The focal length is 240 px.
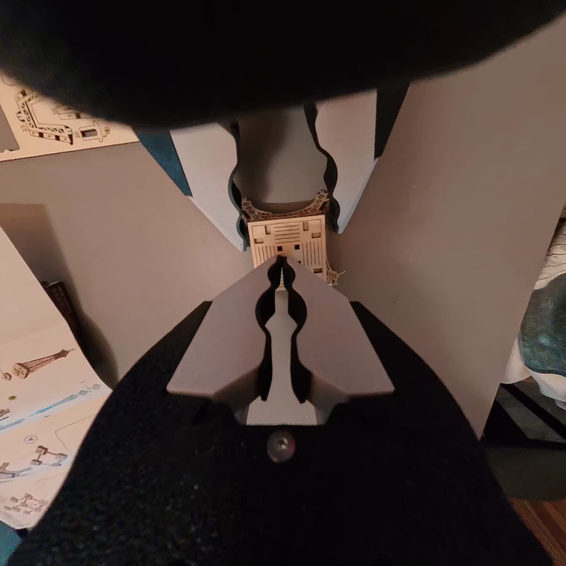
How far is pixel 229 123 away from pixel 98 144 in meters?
0.127

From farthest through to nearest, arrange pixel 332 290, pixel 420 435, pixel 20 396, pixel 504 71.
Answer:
pixel 20 396 → pixel 504 71 → pixel 332 290 → pixel 420 435

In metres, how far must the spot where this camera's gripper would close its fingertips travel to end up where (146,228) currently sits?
0.112

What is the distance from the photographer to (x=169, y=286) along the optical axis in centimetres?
19.9

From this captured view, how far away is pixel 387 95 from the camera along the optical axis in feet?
0.303

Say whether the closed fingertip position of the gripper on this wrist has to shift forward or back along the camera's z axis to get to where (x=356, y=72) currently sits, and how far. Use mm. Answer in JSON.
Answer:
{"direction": "back", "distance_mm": 118}

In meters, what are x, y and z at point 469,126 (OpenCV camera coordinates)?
(0.120, -0.101, 0.153)

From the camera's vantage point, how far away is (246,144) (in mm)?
161

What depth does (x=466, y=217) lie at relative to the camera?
0.569 ft

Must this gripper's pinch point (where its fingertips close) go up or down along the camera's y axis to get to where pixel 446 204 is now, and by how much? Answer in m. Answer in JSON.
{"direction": "up", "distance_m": 0.042}

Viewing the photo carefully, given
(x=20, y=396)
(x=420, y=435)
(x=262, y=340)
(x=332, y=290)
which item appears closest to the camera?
(x=420, y=435)

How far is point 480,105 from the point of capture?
149 millimetres

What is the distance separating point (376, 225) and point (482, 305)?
0.382 ft

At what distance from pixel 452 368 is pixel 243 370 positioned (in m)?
0.234

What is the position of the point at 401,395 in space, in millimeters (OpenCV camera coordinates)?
(32, 30, 64)

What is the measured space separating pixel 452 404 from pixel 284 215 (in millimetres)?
129

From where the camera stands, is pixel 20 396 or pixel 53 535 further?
pixel 20 396

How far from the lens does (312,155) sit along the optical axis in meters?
0.162

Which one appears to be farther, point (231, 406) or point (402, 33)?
point (231, 406)

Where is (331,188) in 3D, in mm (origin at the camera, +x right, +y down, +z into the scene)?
(27, -52, 129)

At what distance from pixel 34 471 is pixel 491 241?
17.44 inches

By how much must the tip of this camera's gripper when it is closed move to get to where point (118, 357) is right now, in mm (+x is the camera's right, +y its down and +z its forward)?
(-156, 85, 73)

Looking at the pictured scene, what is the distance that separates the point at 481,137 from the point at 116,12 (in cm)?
20.9

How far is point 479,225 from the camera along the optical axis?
0.575 ft

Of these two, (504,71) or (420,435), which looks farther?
(504,71)

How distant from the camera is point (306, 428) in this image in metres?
0.053

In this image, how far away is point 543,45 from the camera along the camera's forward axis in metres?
0.138
